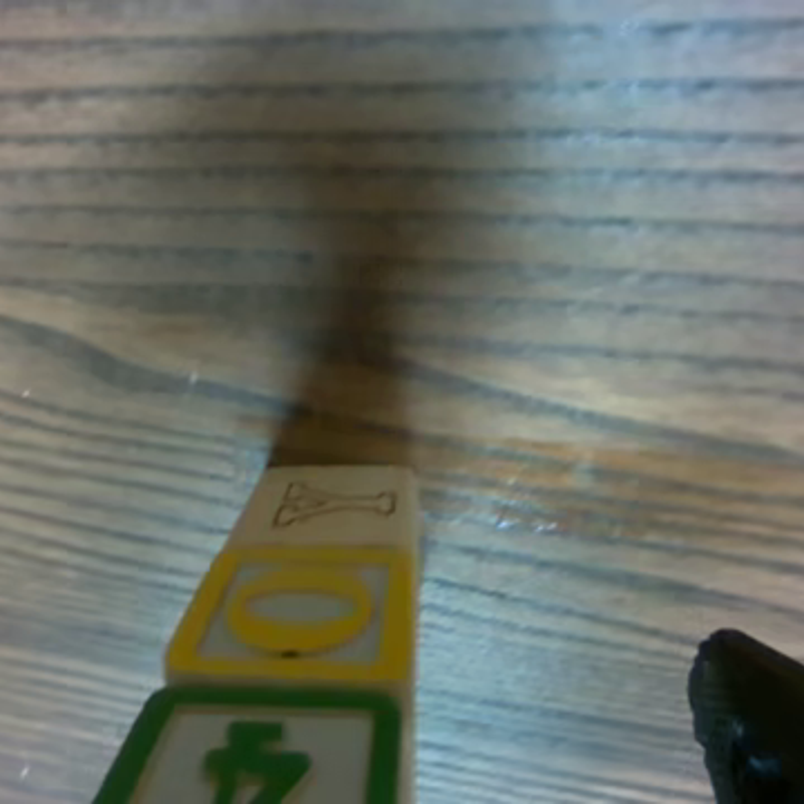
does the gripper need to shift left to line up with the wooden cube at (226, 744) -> yes
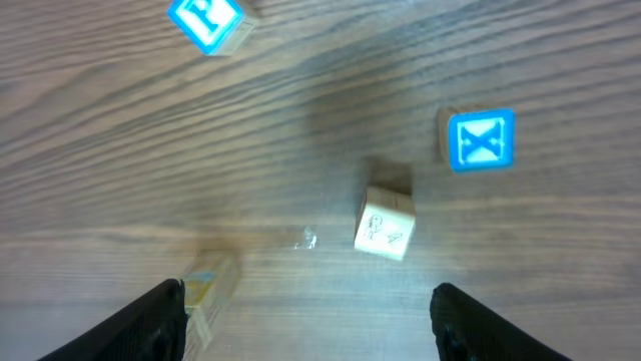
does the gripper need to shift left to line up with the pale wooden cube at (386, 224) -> no
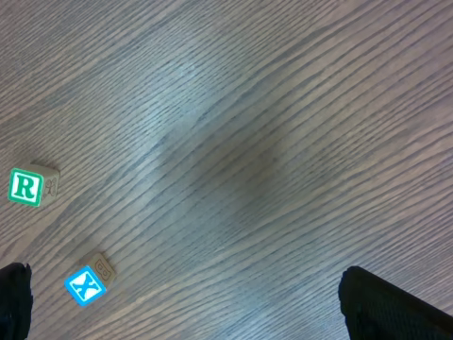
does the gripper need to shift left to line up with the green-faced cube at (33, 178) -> yes
